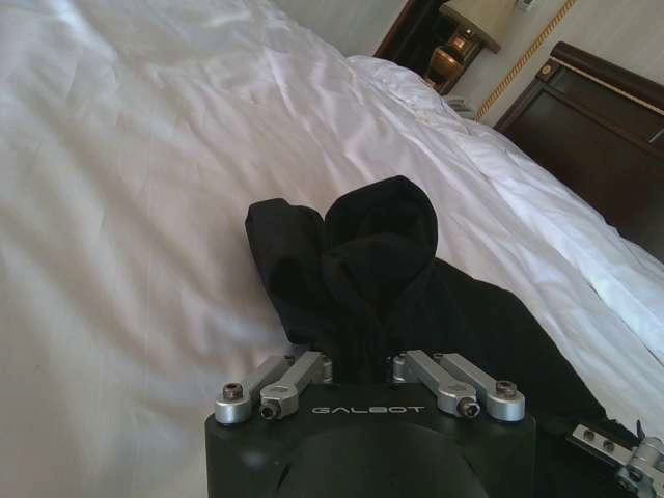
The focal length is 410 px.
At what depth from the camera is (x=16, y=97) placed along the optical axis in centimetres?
22.4

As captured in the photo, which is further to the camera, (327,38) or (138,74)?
(327,38)

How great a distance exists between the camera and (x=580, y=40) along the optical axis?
207.1 cm

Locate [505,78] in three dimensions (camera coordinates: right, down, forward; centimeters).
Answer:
(100.3, -103.1, 238.3)

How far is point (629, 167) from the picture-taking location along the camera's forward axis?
1722 millimetres

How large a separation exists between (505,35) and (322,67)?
201.1 cm

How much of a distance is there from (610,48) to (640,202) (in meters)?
0.822

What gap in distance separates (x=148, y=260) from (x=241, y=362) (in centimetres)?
6.6

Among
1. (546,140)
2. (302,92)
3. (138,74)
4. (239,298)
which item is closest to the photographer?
(239,298)

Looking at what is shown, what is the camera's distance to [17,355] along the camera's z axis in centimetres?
13.6

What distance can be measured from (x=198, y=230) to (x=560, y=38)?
2.578m

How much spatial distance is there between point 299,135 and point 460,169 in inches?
21.52

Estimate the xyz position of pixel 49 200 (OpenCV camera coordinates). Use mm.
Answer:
(-131, -25, 187)

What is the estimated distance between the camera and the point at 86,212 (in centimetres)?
19.5

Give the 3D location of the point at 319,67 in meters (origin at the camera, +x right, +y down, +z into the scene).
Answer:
(-0.031, -0.381, 0.833)

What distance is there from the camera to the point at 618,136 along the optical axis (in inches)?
70.08

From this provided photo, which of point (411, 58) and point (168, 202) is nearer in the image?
point (168, 202)

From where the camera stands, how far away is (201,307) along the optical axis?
197 millimetres

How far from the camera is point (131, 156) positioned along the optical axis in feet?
0.798

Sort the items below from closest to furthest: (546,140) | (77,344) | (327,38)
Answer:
(77,344), (546,140), (327,38)

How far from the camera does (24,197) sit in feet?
0.591

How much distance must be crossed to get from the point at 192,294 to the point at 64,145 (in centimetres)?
11.0

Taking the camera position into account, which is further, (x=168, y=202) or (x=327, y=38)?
(x=327, y=38)
